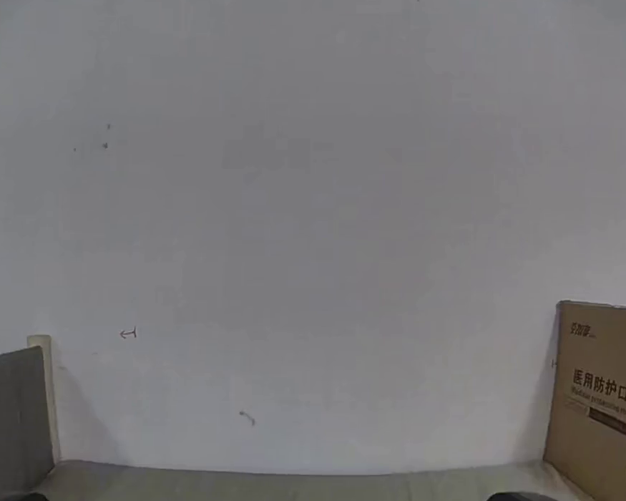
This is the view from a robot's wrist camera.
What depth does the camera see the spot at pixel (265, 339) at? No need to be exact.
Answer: 1.03 meters
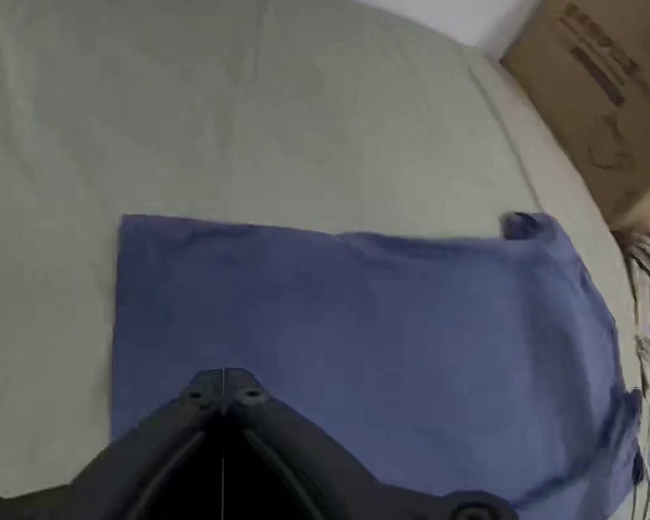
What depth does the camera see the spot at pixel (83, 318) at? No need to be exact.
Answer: 0.20 meters
